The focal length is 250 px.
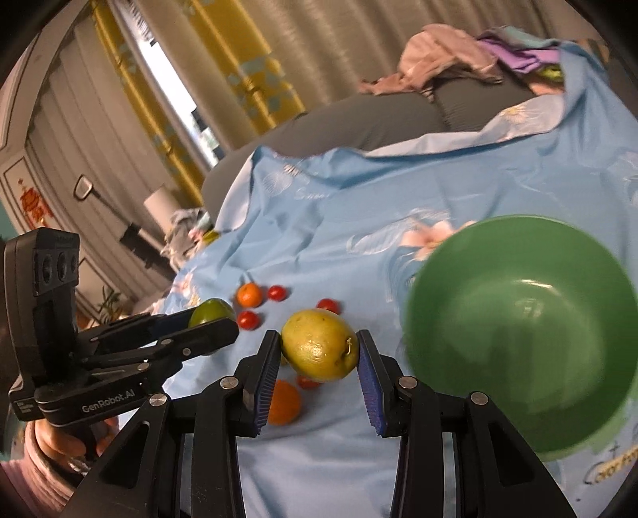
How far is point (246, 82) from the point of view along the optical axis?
758 mm

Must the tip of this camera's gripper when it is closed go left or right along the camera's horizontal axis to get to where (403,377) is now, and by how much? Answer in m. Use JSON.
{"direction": "right", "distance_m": 0.029}

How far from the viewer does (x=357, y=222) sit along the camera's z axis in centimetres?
41.7

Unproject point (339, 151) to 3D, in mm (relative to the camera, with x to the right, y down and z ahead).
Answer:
(48, -275, 505)

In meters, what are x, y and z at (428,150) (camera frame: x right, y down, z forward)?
(0.244, -0.272, 0.453)

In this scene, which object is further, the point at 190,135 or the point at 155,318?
the point at 190,135

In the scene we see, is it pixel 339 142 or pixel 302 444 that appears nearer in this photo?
pixel 302 444

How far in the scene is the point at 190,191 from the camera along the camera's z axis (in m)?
1.154

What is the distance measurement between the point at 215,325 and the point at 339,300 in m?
0.201

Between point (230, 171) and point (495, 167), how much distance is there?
696 mm

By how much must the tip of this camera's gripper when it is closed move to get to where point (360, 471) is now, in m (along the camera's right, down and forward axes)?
(0.031, 0.112, 0.009)

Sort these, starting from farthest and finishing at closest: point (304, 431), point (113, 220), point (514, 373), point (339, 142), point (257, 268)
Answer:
point (113, 220)
point (339, 142)
point (257, 268)
point (304, 431)
point (514, 373)

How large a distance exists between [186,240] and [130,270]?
59.50 inches

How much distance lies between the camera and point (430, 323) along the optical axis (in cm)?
19.0

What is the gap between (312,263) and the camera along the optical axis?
36.9 cm

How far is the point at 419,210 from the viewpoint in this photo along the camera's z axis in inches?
14.37

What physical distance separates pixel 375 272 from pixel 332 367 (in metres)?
0.234

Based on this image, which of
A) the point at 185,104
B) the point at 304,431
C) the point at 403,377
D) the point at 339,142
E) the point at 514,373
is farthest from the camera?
the point at 185,104

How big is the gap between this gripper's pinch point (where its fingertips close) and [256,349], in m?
0.215

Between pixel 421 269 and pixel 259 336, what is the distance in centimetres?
23.9

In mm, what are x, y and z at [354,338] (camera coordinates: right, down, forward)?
(16, 29, 104)

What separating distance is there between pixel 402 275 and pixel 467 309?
79mm

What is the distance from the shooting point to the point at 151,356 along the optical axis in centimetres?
9.7

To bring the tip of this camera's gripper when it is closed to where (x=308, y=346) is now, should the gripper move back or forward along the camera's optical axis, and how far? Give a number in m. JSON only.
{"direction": "back", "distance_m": 0.032}

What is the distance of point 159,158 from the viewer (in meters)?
1.043

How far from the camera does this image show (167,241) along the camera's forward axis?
0.770 m
